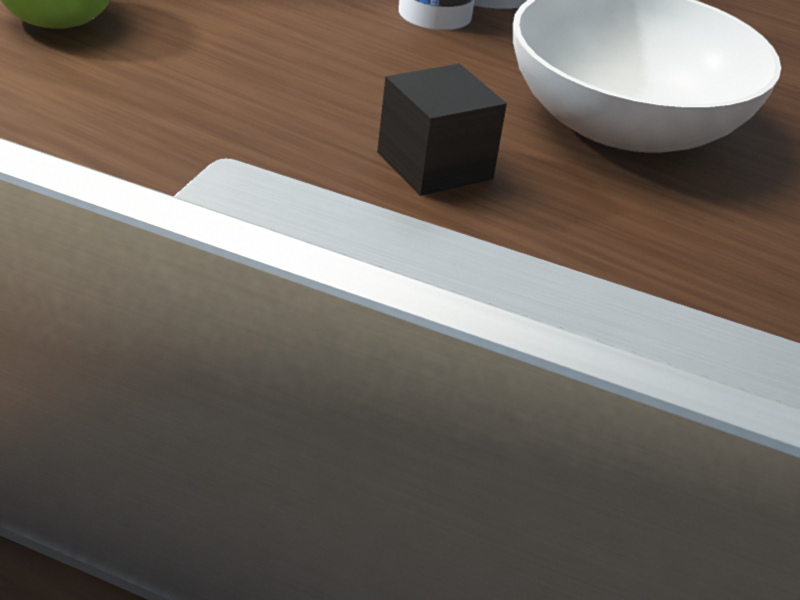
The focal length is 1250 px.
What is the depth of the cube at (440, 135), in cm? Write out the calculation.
Actual span ≈ 6.6 cm
Endpoints: (434, 192), (448, 65)
Span in pixels = sqrt((448 - 434)^2 + (192 - 65)^2) = 128 px
Depth = focal length * actual span / span in pixels = 1250 * 6.6 / 128 = 64.5 cm
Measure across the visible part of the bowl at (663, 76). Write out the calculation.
Actual span ≈ 13.2 cm
Endpoints: (524, 76), (778, 76)
Span in pixels = 778 - 524 = 254 px
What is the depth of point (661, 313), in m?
0.54
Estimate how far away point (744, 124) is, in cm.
71.0
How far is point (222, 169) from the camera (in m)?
0.59
